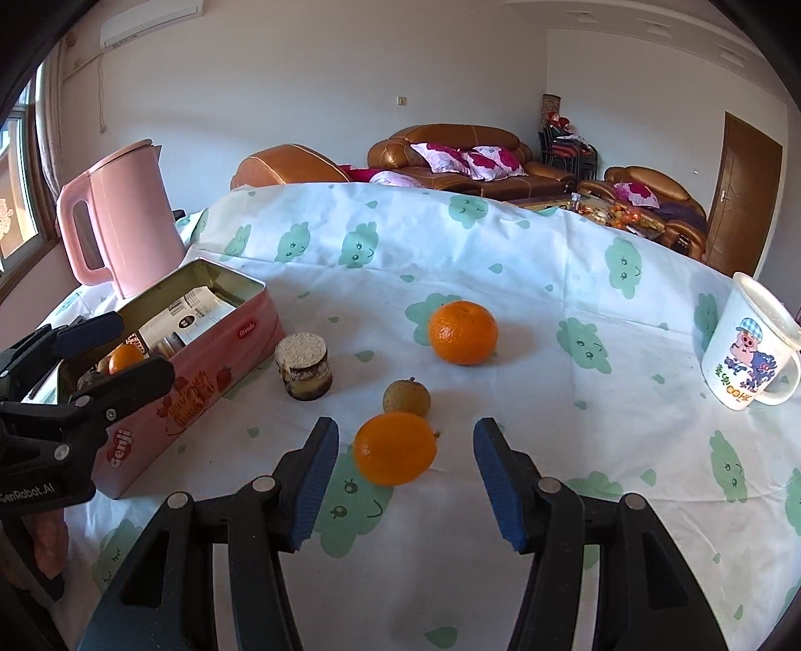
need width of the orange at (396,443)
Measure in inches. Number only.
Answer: 1.5
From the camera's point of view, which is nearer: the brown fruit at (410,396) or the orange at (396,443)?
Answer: orange
